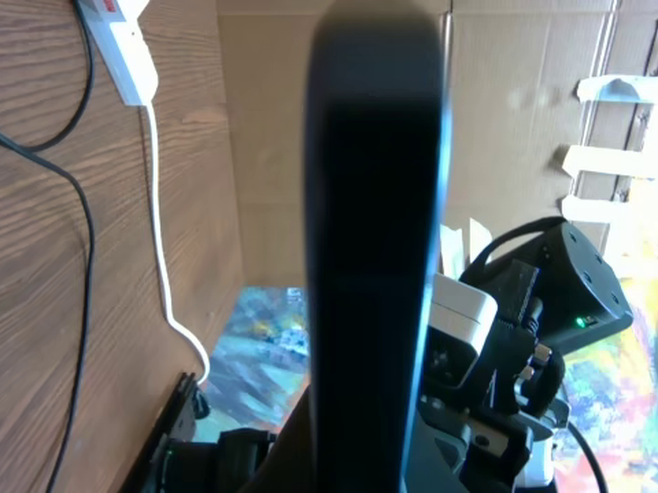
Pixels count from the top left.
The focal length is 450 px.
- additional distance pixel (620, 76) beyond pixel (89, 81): 16.7 inches.
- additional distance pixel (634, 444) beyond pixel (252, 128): 12.0 inches.
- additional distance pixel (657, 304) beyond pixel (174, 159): 16.4 inches.
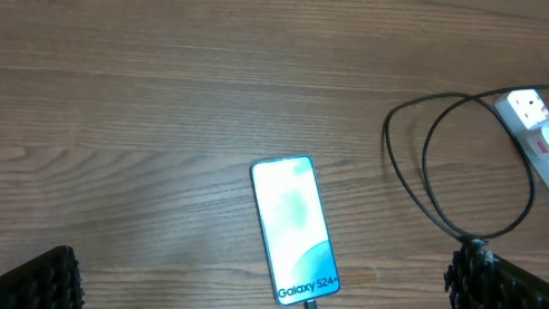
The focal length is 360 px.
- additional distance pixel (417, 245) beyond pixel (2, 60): 3.8 inches.
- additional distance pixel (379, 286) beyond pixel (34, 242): 3.8 inches.
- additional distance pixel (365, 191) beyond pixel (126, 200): 3.3 inches.
